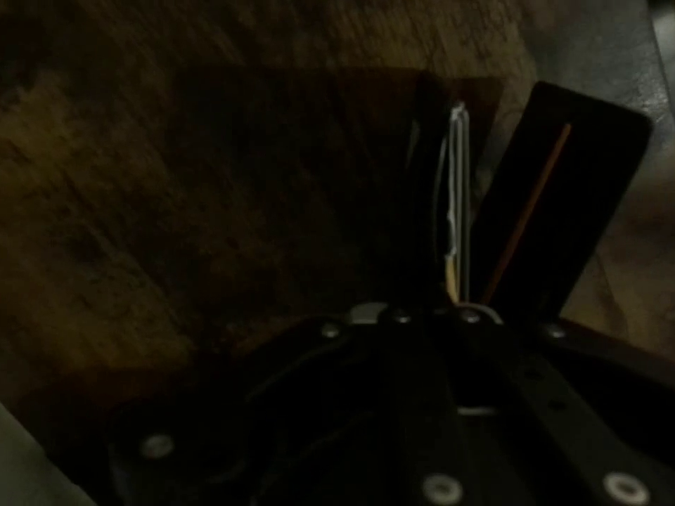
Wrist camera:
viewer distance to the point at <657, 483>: 7.3 centimeters
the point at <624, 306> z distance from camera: 27.0 centimeters
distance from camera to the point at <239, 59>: 21.1 centimeters
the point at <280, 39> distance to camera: 21.0 centimeters
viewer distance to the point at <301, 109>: 22.0 centimeters
